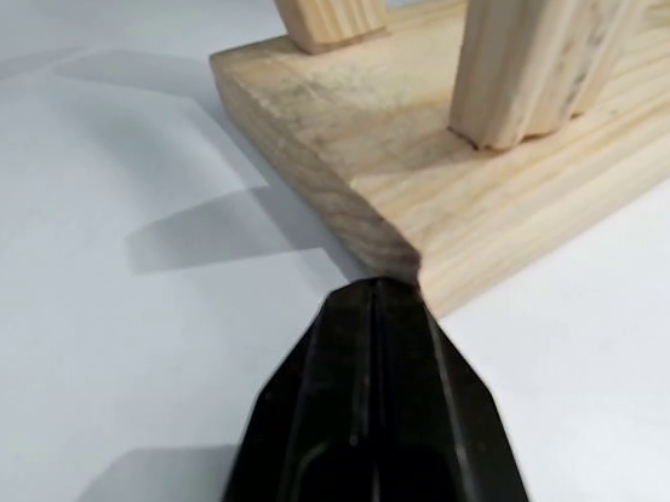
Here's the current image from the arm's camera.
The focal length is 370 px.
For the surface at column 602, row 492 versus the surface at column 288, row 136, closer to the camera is the surface at column 602, row 492.
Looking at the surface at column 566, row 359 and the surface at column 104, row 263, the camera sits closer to the surface at column 566, row 359.
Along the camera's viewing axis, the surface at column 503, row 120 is 9 cm out.
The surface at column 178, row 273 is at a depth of 12 cm.
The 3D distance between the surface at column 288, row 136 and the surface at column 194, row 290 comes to 6 cm.
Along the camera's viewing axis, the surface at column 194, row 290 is 11 cm out.
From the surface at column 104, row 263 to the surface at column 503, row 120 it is 12 cm.
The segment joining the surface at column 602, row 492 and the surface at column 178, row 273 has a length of 12 cm.
